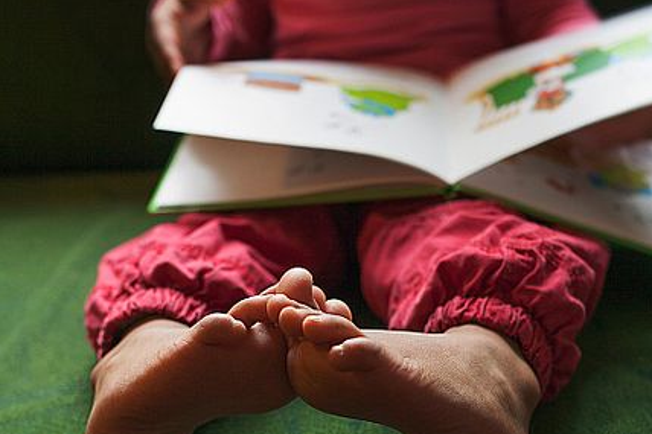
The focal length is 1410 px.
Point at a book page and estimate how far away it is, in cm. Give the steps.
Pixel: (313, 107)
Edge pixels: (169, 95), (444, 119)
Apparent size = √((444 - 169)² + (119 - 95)²) = 276 px
True size ≈ 15.4 cm
Distance from the camera = focal length × true size / apparent size = 1410 × 15.4 / 276 = 78.7 cm
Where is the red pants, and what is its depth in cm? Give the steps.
Pixel: (392, 264)
Edge pixels: (104, 264), (602, 282)
Apparent size = √((602 - 104)² + (282 - 264)²) = 498 px
True size ≈ 25.7 cm
Distance from the camera = focal length × true size / apparent size = 1410 × 25.7 / 498 = 72.8 cm
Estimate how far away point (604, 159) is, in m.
0.85
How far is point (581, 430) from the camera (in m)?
0.72
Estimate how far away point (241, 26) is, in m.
0.93
